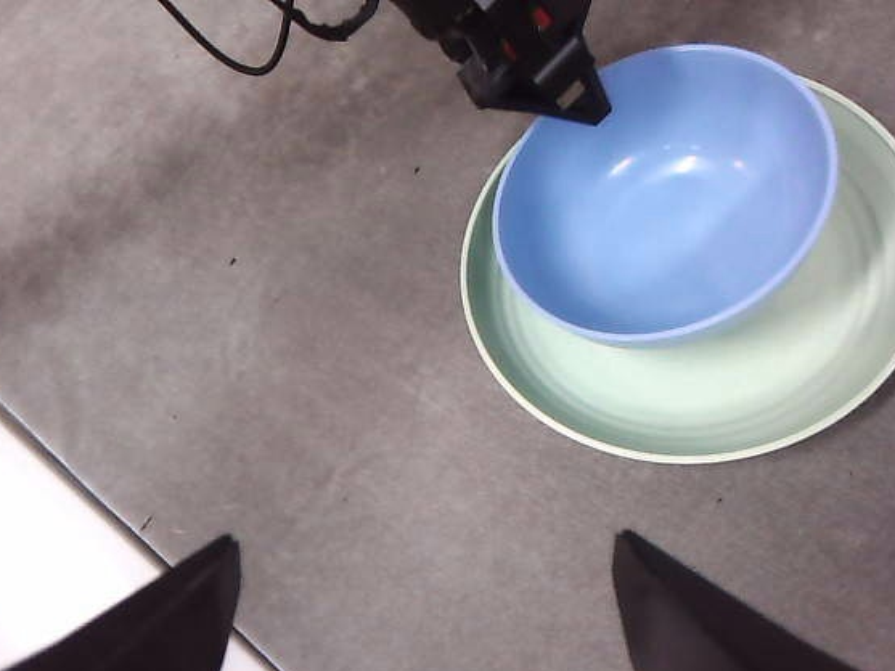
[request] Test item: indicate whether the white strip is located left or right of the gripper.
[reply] left
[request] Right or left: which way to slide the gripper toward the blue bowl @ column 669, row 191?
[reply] right
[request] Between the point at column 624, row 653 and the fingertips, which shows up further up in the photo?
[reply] the fingertips
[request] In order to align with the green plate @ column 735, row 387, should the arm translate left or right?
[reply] right
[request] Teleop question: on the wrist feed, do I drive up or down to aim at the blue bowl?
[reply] up
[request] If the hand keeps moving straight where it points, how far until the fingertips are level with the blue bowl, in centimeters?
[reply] approx. 27.0 centimetres
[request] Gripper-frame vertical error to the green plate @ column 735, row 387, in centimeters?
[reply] down 4.7 centimetres
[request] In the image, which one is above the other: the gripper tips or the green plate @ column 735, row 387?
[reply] the green plate @ column 735, row 387
